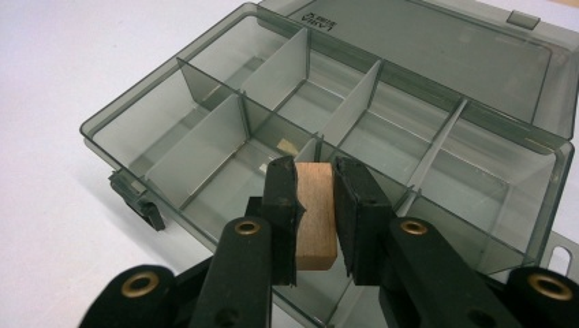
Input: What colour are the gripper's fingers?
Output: Black
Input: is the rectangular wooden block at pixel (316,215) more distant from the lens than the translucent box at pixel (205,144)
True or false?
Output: False
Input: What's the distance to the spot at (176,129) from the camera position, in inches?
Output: 7.5 in
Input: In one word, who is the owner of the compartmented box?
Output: Unknown
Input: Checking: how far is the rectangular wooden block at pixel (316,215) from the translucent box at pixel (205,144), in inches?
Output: 3.1 in
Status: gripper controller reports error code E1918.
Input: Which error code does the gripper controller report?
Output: E1918
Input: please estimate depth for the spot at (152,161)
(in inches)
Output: 7.1 in
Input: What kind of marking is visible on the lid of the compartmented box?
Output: Dark printed lettering
